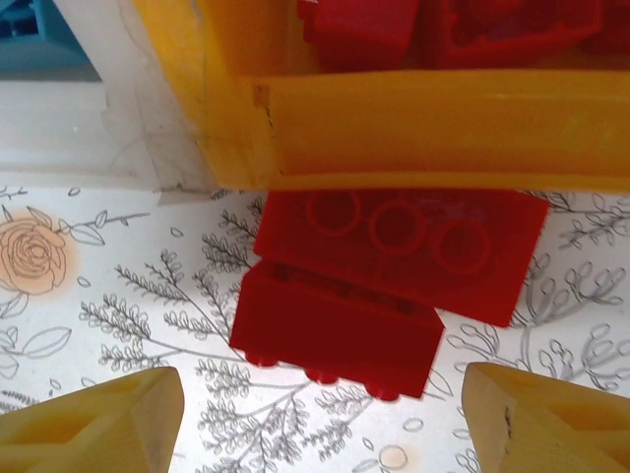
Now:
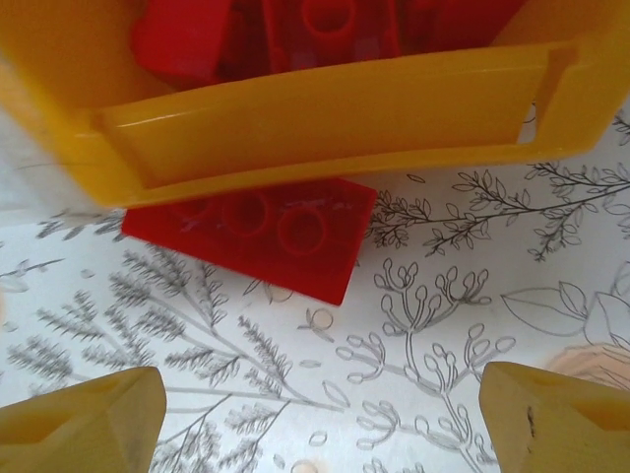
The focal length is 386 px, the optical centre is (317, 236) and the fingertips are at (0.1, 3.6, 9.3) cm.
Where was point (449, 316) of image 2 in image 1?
[574, 313]
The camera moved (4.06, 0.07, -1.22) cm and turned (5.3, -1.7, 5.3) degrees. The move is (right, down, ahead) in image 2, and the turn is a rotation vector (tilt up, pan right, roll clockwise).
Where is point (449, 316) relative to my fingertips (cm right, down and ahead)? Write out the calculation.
Same point in image 1: (574, 313)
Lens distortion: small
Without the rotation = (574, 313) rotated by (-5.3, 1.7, -5.3) degrees = (604, 327)
Shift in x = 604 - 449 = 155 px
Pixels from centre = 604 - 317 = 287 px
Depth = (focal length × move right - pixels from centre × move ahead) / shift = (386 × 4.06 - 287 × (-1.22)) / 155 = (1567.16 - (-350.14)) / 155 = 1917.3 / 155 = 12.4 cm
Right of the camera = (x - centre x) × depth / focal length = (449 - 317) × 12.4 / 386 = 4.2 cm
Down from the camera = (y - centre y) × depth / focal length = (316 - 236) × 12.4 / 386 = 2.6 cm
From the fingertips = (right, down, depth) - fingertips = (4.2, 2.6, 12.4) - (0.1, 3.6, 9.3) = (4.1, -1.0, 3.1) cm
Would the fingertips close on that exact spot? no
